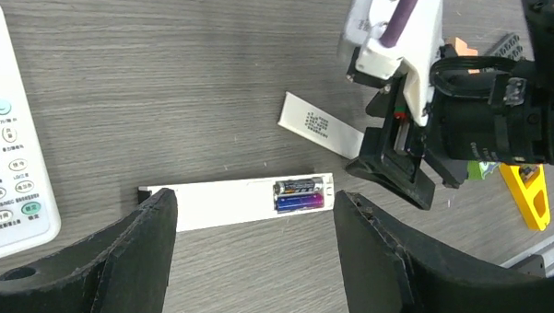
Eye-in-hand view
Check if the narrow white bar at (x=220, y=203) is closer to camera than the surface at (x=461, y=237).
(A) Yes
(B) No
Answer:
(A) Yes
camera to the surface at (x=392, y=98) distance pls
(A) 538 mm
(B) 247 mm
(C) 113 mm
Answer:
(B) 247 mm
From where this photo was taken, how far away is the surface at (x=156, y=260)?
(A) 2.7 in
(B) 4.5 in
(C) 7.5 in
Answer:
(B) 4.5 in
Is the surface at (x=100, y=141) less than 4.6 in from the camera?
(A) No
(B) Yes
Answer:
(A) No
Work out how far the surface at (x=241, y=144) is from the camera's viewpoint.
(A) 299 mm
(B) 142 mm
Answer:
(A) 299 mm
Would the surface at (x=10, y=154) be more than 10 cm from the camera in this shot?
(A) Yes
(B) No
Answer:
(A) Yes
